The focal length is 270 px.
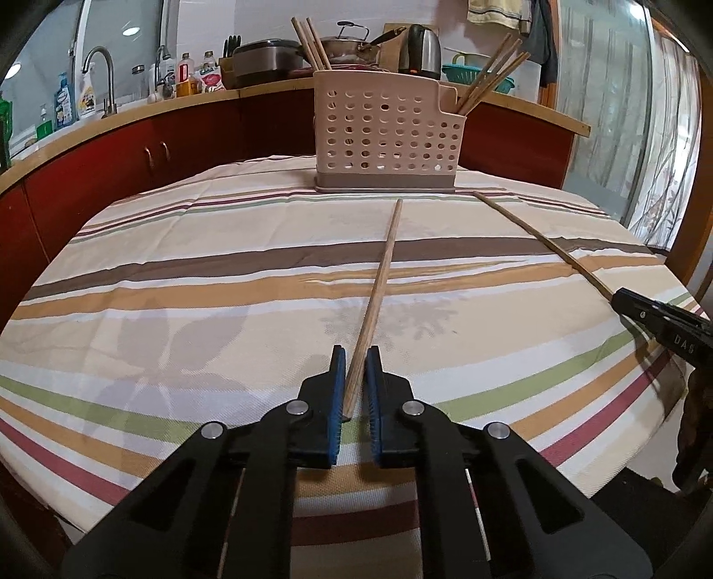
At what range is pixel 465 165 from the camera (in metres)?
0.680

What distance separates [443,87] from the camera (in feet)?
0.941

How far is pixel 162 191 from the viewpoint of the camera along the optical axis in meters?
0.361

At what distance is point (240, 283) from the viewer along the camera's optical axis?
17.7 cm

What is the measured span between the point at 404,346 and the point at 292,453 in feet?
0.301

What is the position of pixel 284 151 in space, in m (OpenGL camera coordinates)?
(-0.252, 0.475, -0.853)

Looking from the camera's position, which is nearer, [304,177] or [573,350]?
[573,350]

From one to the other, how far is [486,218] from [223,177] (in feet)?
1.257

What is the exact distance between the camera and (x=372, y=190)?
1.031 feet

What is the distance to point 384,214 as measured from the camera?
0.871ft

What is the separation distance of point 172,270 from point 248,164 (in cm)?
38.6

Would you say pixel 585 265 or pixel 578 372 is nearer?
pixel 578 372

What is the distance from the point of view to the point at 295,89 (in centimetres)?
69.5

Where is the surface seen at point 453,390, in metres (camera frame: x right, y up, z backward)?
(0.047, -0.050, -0.121)

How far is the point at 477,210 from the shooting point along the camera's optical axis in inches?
11.57

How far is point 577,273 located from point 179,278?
13.85 inches

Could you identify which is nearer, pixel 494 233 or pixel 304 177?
pixel 494 233

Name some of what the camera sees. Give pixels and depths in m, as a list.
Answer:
- holder (386, 143): 0.282 m
- counter (215, 99): 0.662 m
